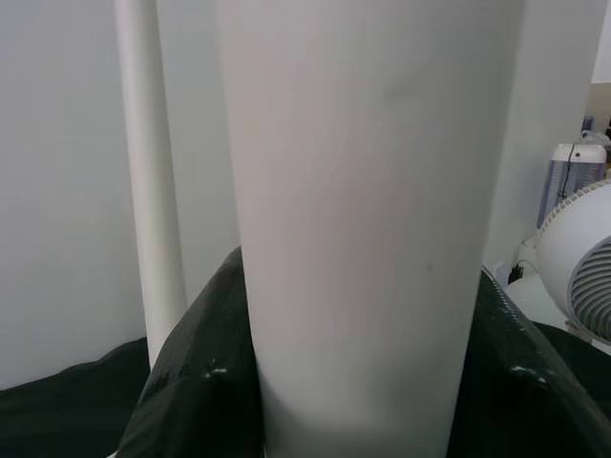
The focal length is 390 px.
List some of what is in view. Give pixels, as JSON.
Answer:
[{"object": "leg", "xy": [364, 239]}, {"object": "white fan", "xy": [577, 276]}]

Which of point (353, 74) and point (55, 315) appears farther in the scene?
point (55, 315)

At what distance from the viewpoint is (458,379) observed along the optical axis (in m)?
0.061

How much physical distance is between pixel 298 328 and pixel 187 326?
1.9cm

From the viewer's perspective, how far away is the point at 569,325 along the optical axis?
2.113 feet

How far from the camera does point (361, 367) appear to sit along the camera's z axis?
0.056 meters

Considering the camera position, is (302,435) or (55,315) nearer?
(302,435)

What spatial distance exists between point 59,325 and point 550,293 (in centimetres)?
73.2

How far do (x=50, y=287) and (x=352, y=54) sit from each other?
491 mm

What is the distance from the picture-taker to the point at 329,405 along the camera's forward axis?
5.8cm

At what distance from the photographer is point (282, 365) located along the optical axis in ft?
0.193

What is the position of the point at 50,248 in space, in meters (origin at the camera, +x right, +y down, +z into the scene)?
(-0.286, 0.024, 0.425)

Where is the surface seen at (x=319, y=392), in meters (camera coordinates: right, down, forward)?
(0.002, 0.025, 0.058)

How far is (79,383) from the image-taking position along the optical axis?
1.543ft

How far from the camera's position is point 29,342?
43.1 centimetres

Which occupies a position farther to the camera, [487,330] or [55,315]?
[55,315]

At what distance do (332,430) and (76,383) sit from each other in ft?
1.720

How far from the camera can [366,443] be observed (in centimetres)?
5.9
